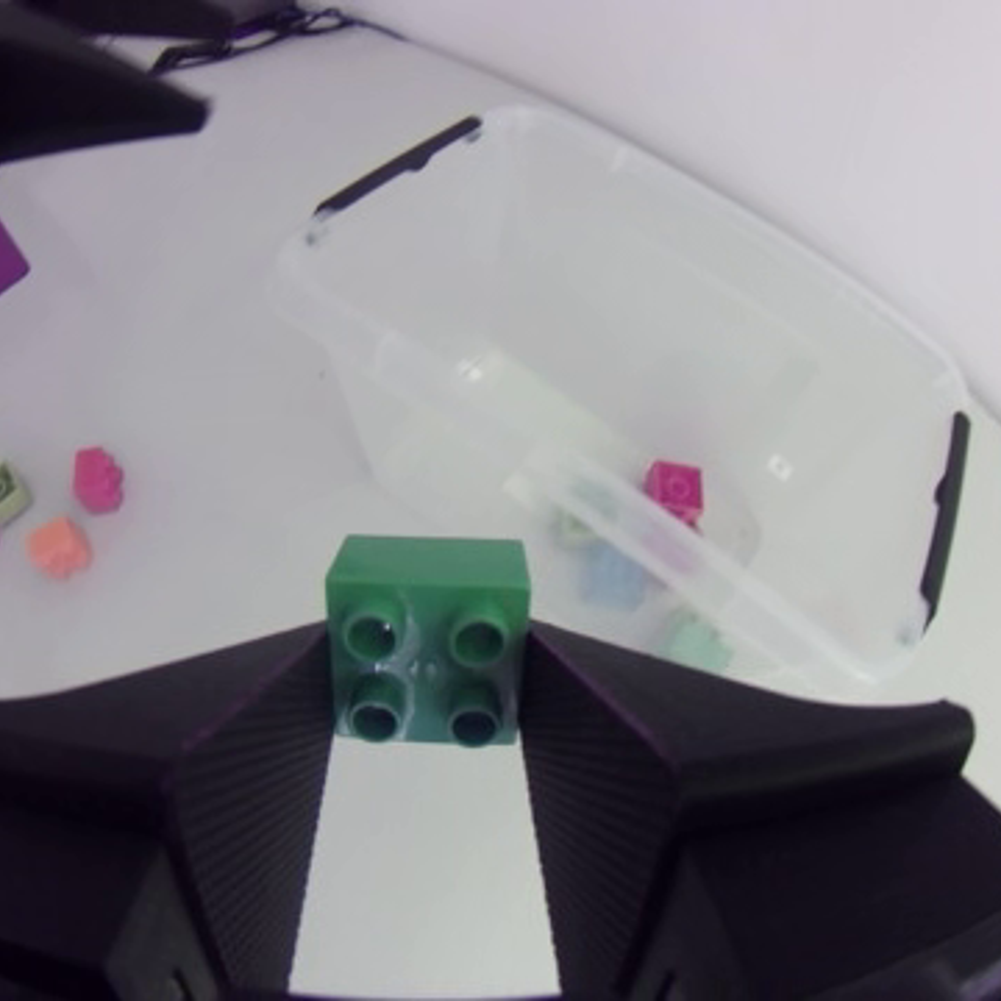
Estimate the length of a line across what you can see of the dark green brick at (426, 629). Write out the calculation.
Actual size ≈ 3.5 cm
Opposite edges: (423, 742), (430, 537)
Size in the image = √((430 − 423)² + (742 − 537)²) = 205 px
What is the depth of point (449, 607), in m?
0.095
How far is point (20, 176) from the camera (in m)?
0.565
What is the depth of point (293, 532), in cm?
36.7
